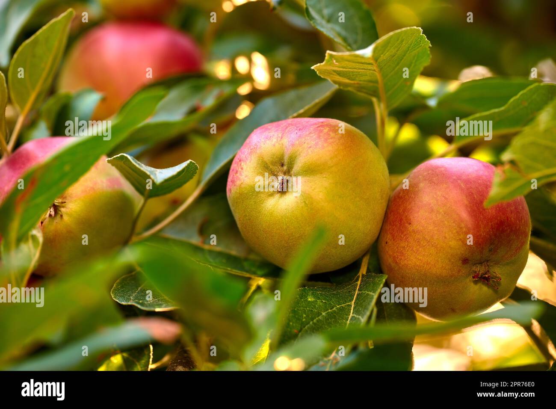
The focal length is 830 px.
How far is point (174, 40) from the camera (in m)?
0.503
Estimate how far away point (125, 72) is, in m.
0.478
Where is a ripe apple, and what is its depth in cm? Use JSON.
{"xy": [309, 190], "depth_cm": 31.7}
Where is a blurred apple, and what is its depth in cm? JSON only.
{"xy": [127, 60], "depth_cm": 47.9}
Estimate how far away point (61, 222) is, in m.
0.335
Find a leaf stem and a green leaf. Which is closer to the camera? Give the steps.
Leaf stem: pixel (170, 216), depth ≈ 38.3 cm
Green leaf: pixel (431, 329), depth ≈ 26.8 cm
Compare the depths: 26.8 < 38.3
Answer: green leaf
